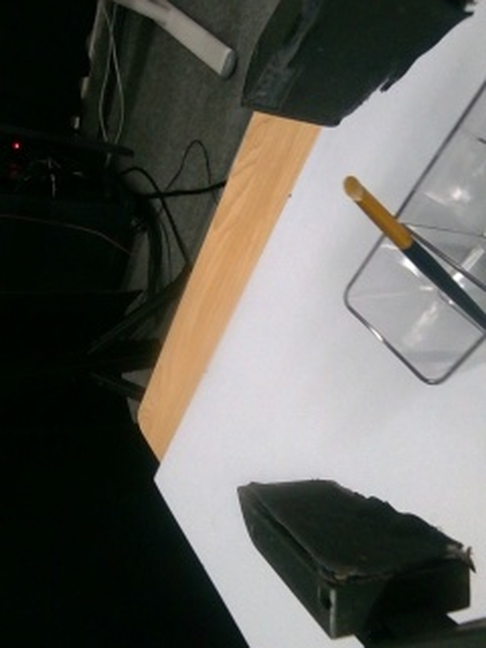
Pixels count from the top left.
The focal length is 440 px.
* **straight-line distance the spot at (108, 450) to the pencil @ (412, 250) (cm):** 135.6
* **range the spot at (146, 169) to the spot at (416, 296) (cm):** 161.0
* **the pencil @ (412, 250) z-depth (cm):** 19.1
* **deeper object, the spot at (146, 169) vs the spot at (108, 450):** spot at (146, 169)
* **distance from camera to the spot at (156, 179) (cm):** 162.2
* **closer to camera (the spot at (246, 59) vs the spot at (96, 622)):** spot at (96, 622)
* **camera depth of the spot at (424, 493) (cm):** 29.6
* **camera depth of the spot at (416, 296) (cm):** 22.6
